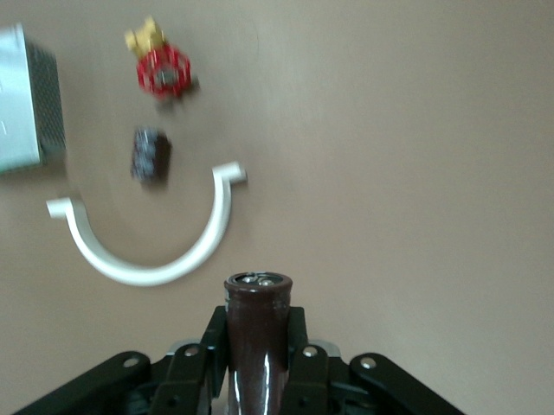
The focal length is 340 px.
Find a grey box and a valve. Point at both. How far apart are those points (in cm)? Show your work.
Grey box: pixel (30, 98), depth ~ 31.9 cm
Valve: pixel (160, 69), depth ~ 30.3 cm
Difference in the image plane ~ 13.3 cm
Depth difference = 31.9 - 30.3 = 1.6 cm
Total distance = sqrt(difference in the image plane**2 + depth difference**2) = sqrt(13.3**2 + 1.6**2) = 13.4 cm
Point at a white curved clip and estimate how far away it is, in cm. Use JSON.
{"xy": [151, 276], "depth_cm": 31.4}
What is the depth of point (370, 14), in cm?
32.3
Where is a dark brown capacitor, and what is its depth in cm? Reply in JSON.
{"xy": [258, 333], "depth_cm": 13.6}
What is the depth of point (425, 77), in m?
0.315
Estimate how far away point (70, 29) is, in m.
0.359
